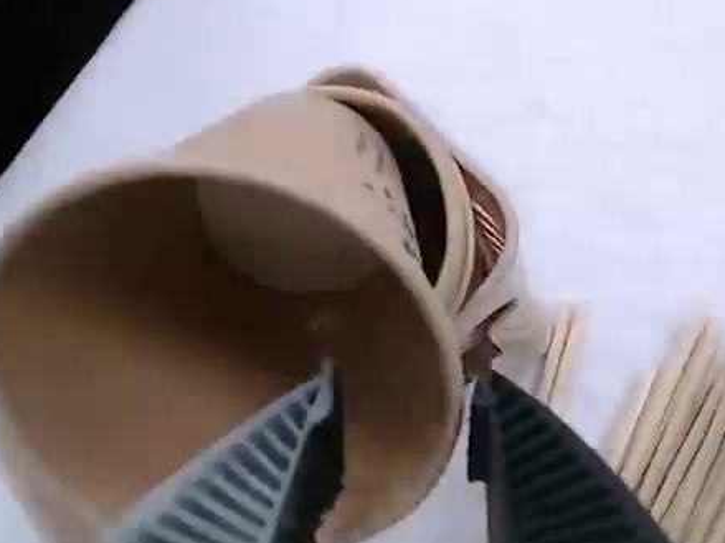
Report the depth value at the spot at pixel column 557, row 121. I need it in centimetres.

32.0 cm

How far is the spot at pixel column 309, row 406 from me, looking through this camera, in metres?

0.120 m

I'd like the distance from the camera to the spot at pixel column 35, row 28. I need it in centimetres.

50.0 cm

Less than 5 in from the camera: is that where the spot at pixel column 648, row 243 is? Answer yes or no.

no

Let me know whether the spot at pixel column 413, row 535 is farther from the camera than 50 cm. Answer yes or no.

no

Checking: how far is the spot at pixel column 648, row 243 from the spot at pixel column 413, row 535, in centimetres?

15.7 cm

